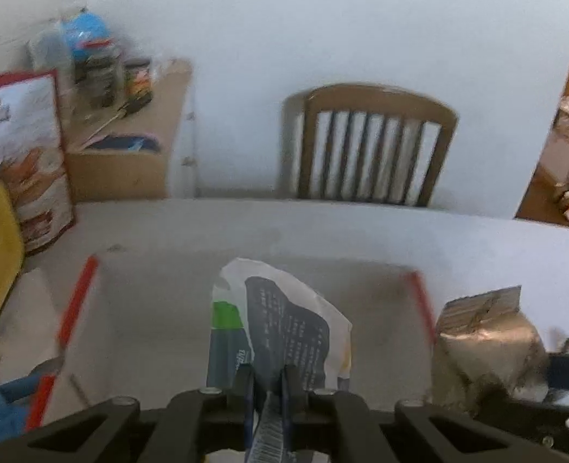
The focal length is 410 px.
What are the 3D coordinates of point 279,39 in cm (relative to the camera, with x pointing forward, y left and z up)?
(98.4, 1.0, 50.8)

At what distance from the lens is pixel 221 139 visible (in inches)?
44.66

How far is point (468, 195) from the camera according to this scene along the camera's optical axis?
4.443 feet

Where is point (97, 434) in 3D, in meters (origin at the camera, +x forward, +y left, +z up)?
(0.069, 0.039, -0.041)

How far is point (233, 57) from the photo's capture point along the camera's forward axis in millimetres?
999

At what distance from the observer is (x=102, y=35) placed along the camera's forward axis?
0.804m

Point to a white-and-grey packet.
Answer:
[279,320]

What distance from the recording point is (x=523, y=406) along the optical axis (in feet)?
0.377

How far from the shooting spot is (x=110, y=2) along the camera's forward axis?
0.853m

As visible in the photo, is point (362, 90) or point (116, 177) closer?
point (116, 177)

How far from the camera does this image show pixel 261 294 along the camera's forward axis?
13.1 cm

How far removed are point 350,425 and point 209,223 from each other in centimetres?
45.1

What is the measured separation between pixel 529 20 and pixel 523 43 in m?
0.085

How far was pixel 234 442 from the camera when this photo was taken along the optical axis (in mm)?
91

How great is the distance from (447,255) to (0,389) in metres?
0.528

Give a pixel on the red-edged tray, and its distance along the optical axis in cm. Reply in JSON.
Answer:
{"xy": [78, 299], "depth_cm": 26.6}

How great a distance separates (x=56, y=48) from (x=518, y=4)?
1217mm

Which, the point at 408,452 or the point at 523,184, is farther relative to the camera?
the point at 523,184

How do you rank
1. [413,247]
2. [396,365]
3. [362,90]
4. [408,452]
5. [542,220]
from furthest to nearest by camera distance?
[542,220] → [362,90] → [413,247] → [396,365] → [408,452]
